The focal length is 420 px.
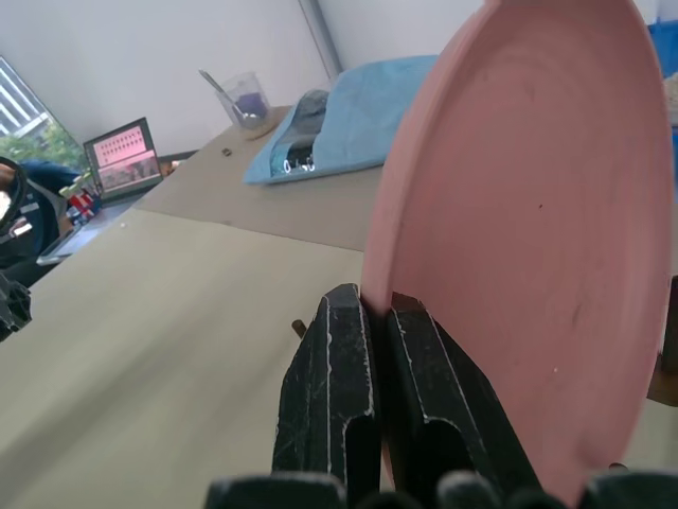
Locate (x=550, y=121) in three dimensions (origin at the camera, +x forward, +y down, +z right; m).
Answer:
(0.141, -0.045, 0.074)

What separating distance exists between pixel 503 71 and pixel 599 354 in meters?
0.126

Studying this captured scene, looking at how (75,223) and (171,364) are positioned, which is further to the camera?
(75,223)

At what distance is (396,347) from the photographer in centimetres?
7.2

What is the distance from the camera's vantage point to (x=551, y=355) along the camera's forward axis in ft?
0.524

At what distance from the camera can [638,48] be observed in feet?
0.466

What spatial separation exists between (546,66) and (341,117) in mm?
507

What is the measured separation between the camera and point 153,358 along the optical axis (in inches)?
17.46

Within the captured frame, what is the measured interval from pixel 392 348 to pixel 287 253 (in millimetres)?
423

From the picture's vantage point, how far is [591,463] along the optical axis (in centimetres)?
16.2

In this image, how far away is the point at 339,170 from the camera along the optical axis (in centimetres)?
58.4

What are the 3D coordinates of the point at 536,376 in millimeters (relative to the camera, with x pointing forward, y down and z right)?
(154, 46, 76)

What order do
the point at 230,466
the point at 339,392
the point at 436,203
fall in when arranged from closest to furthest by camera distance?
the point at 339,392
the point at 436,203
the point at 230,466

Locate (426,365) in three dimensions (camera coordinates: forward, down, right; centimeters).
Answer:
(6.7, 1.8, 1.5)

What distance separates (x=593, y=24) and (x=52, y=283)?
2.691ft

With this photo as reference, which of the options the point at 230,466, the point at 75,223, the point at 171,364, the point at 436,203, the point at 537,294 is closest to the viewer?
the point at 436,203

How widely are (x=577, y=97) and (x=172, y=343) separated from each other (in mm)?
428

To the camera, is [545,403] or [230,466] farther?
[230,466]

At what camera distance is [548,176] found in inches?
5.77

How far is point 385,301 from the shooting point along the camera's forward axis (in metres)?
0.081

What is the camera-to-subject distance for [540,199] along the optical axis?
0.479ft

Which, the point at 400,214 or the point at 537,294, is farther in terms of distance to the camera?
the point at 537,294
